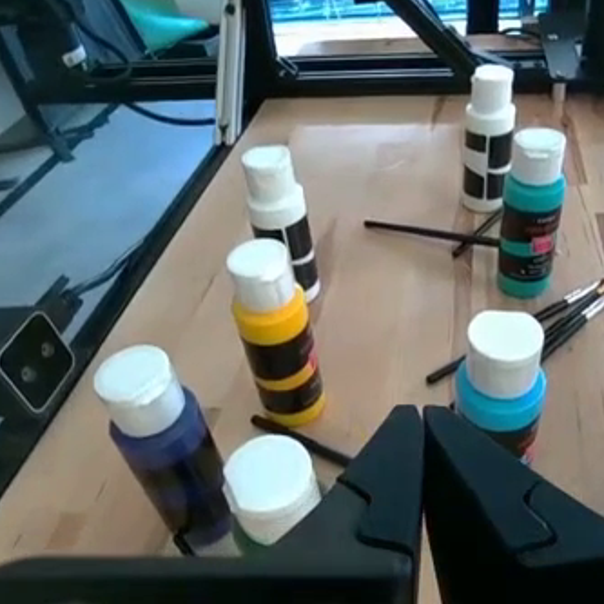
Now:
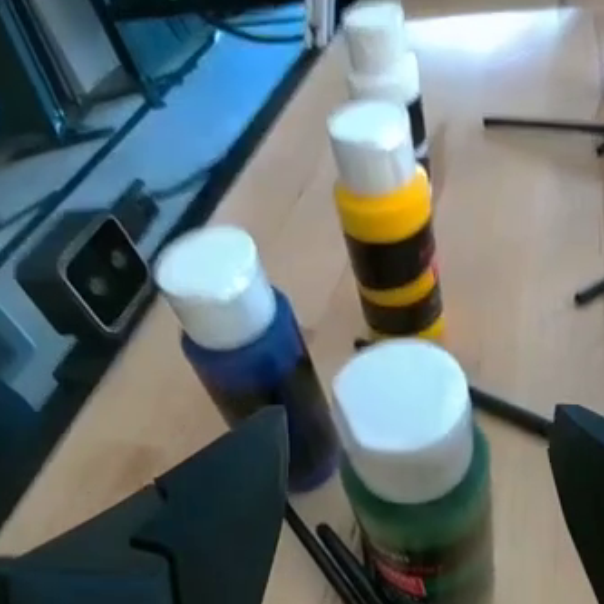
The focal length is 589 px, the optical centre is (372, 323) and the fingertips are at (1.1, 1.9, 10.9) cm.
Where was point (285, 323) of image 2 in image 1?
[192, 413]
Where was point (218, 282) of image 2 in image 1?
[141, 390]
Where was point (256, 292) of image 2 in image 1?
[170, 394]
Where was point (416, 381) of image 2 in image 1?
[277, 467]
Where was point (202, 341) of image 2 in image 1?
[127, 431]
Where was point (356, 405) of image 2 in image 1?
[237, 482]
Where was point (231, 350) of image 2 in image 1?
[150, 436]
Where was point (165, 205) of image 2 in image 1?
[86, 297]
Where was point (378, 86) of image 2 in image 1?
[271, 210]
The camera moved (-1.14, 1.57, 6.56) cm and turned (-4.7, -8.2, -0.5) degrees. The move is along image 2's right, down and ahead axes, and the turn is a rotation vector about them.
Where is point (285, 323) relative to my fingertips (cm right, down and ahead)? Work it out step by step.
Same point in image 1: (192, 413)
Lens distortion: small
Corrected for the turn = (192, 413) rotated by (4.7, 8.2, 0.5) degrees = (282, 361)
Parallax in y = 361 - 323 = 38 px
Pixels from centre = 361 - 323 = 38 px
Depth = (focal length × move down - pixels from centre × move ahead) / parallax = (589 × 1.57 - 38 × 6.56) / 38 = (924.73 - 249.28) / 38 = 675.45 / 38 = 17.8 cm
Right of the camera = (x - centre x) × depth / focal length = (285 - 372) × 17.8 / 589 = -2.6 cm
Down from the camera = (y - centre y) × depth / focal length = (323 - 323) × 17.8 / 589 = 0.0 cm
Offset = (right, down, depth) - fingertips = (-2.6, 0.0, 17.8) - (1.1, 1.9, 10.9) = (-3.7, -1.9, 6.9) cm
Between the fingers? no
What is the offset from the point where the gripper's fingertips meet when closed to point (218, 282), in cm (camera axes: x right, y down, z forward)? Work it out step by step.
Same point in image 1: (141, 390)
Lens distortion: small
Corrected for the turn = (141, 390) rotated by (4.7, 8.2, 0.5) degrees = (234, 338)
Parallax in y = 338 - 282 = 56 px
Pixels from centre = 338 - 323 = 15 px
Depth = (focal length × move down - pixels from centre × move ahead) / parallax = (589 × 1.57 - 15 × 6.56) / 56 = (924.73 - 98.4) / 56 = 826.33 / 56 = 14.8 cm
Right of the camera = (x - centre x) × depth / focal length = (218 - 372) × 14.8 / 589 = -3.9 cm
Down from the camera = (y - centre y) × depth / focal length = (282 - 323) × 14.8 / 589 = -1.0 cm
Offset = (right, down, depth) - fingertips = (-3.9, -1.0, 14.8) - (1.1, 1.9, 10.9) = (-5.0, -2.9, 3.9) cm
Between the fingers? no
